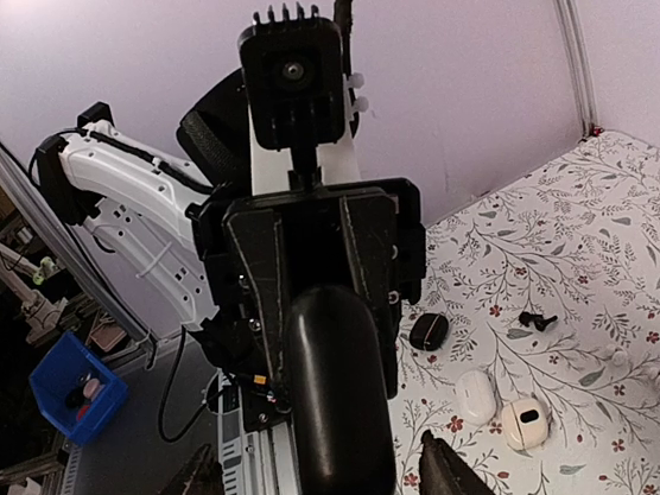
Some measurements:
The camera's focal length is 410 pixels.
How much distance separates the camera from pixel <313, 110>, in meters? I'd estimate 0.142 meters.
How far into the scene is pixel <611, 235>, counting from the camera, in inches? 19.0 inches or so.
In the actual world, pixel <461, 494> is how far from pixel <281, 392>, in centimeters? roughly 5.6 centimeters
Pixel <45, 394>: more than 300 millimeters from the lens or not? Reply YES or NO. YES.
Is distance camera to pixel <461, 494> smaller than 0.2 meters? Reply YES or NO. YES.
